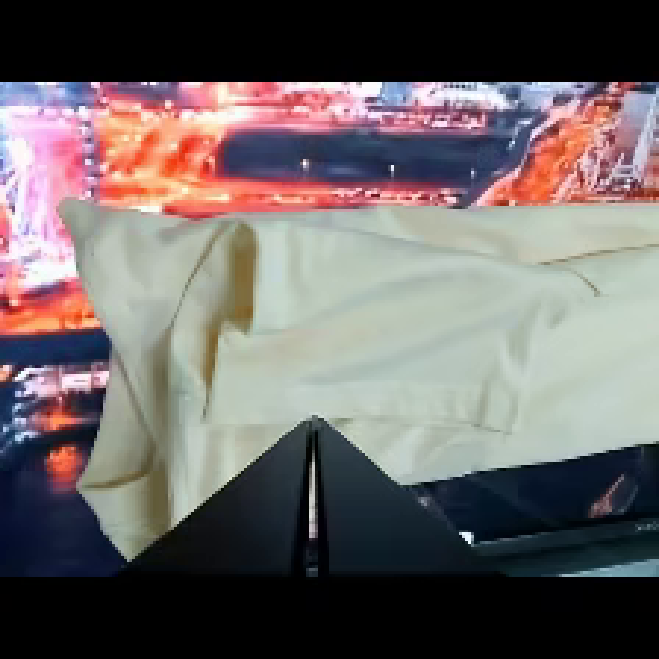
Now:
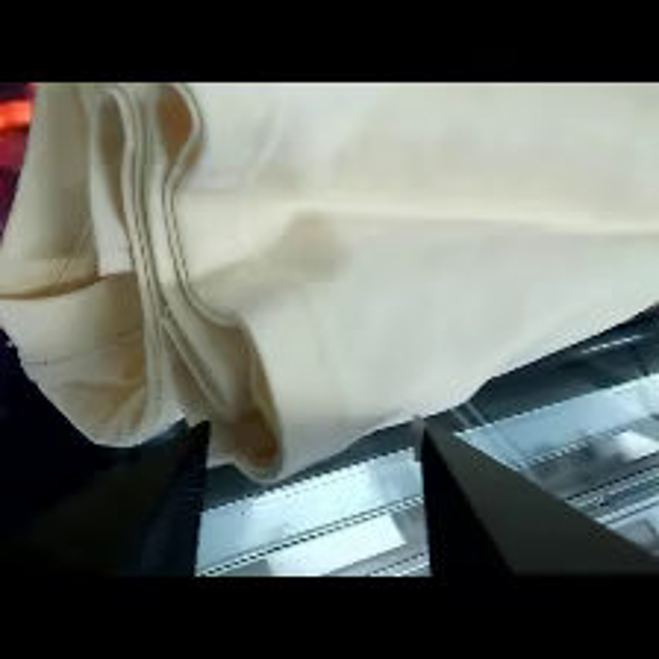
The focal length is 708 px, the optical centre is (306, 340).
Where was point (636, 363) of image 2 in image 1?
[624, 552]
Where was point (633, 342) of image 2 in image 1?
[620, 535]
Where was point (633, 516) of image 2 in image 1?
out of view
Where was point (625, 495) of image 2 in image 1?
out of view
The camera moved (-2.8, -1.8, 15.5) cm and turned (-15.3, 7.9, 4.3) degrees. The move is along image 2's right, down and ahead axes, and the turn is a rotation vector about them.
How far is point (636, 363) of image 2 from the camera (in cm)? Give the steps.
Same point in image 1: (624, 552)
Lens distortion: small
With the camera's turn undone = (624, 552) rotated by (15.3, -7.9, -4.3) degrees = (510, 333)
Shift in x = 510 - 636 = -126 px
Pixels from centre = 510 - 306 = 204 px
Depth = (focal length × move right - pixels from centre × move ahead) / shift = (708 × (-2.8) - 204 × 15.5) / (-126) = (-1982.4 - 3162) / (-126) = -5144.4 / (-126) = 40.8 cm
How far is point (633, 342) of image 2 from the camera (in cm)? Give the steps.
Same point in image 1: (620, 535)
Lens distortion: small
With the camera's turn undone = (620, 535) rotated by (15.3, -7.9, -4.3) degrees = (507, 318)
Shift in x = 507 - 633 = -126 px
Pixels from centre = 507 - 306 = 201 px
Depth = (focal length × move right - pixels from centre × move ahead) / shift = (708 × (-2.8) - 201 × 15.5) / (-126) = (-1982.4 - 3115.5) / (-126) = -5097.9 / (-126) = 40.5 cm
